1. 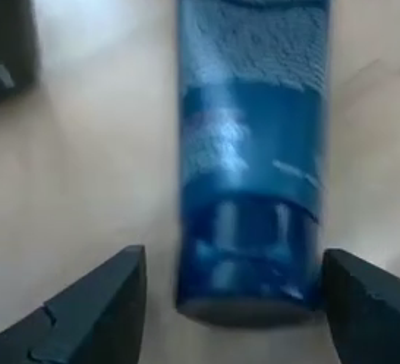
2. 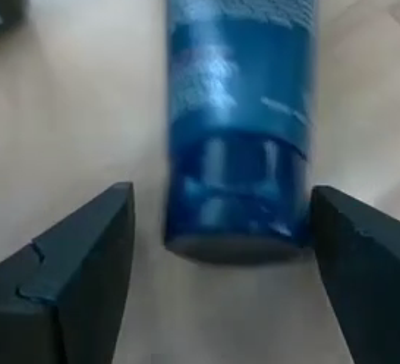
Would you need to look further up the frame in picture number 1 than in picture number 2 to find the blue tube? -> No
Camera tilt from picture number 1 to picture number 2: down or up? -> Down
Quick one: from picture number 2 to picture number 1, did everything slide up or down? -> Down
